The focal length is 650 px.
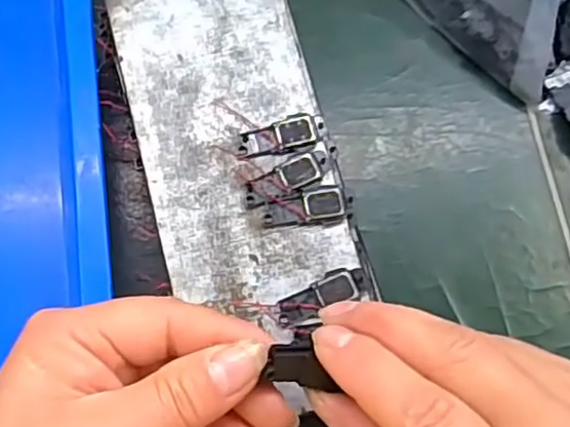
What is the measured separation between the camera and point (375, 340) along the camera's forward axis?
0.201 meters

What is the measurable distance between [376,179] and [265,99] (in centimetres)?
8.2

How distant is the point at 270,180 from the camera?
282 mm

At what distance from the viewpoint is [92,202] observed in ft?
0.907

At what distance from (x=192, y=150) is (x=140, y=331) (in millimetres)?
107

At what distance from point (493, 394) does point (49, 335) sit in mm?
128

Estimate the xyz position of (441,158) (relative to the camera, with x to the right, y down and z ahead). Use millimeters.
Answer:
(79, -28, 351)

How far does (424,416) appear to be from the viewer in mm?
180

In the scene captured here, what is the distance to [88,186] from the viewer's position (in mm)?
277

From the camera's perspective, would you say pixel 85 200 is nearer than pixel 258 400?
No

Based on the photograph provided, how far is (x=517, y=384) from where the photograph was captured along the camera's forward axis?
0.612 ft

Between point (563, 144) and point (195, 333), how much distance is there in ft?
0.801

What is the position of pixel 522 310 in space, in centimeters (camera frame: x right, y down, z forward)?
(11.5, 4.8, 33.8)

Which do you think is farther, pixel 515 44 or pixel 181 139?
pixel 515 44

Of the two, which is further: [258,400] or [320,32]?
[320,32]

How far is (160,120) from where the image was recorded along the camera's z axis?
0.284 meters

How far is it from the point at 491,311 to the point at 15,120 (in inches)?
10.23

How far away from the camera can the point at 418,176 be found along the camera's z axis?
0.346m

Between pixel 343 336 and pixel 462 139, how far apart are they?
0.185 meters

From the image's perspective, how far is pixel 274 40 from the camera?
0.979 feet

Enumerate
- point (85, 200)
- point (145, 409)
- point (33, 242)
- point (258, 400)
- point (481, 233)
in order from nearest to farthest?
point (145, 409)
point (258, 400)
point (85, 200)
point (33, 242)
point (481, 233)

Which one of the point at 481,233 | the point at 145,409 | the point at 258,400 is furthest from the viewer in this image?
the point at 481,233

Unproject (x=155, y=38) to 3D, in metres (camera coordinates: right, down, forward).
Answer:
(-0.059, -0.079, 0.291)
